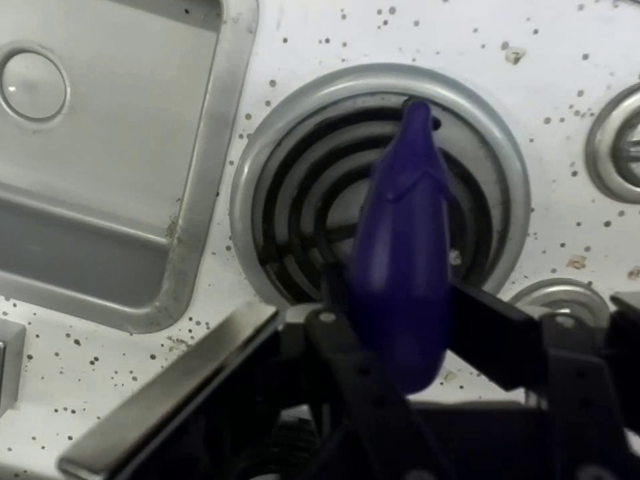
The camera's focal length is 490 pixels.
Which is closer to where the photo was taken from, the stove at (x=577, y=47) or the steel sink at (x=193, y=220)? The stove, by the look of it.
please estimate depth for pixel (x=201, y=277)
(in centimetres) Depth: 23.9 centimetres.
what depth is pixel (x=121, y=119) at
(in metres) Roughly 0.277 metres from the viewpoint.
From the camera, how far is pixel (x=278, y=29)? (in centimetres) 19.7 centimetres.
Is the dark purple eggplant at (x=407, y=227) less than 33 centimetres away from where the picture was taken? yes
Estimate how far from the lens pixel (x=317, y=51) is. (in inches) That's 7.9 inches.
